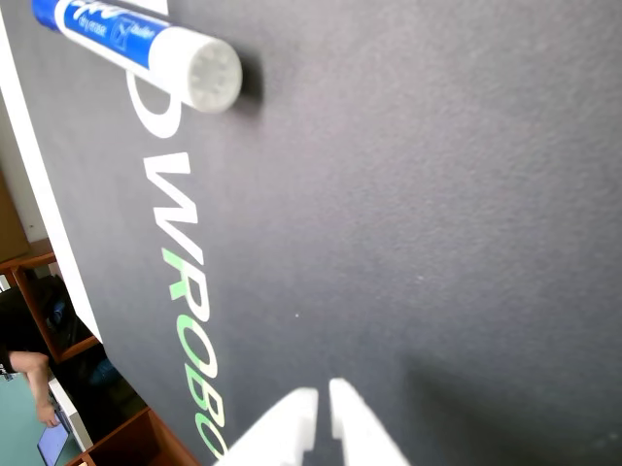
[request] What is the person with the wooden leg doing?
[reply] No wooden leg is visible, just a bare arm.
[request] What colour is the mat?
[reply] Dark grey.
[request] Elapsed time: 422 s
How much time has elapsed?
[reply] 422 seconds have elapsed.
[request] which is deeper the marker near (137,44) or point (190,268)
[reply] point (190,268)
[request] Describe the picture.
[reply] A blue and white dry-erase marker lies on a dark mat with white and green lettering, with white gripper tips at the bottom and a person's arm near a laptop in the background.
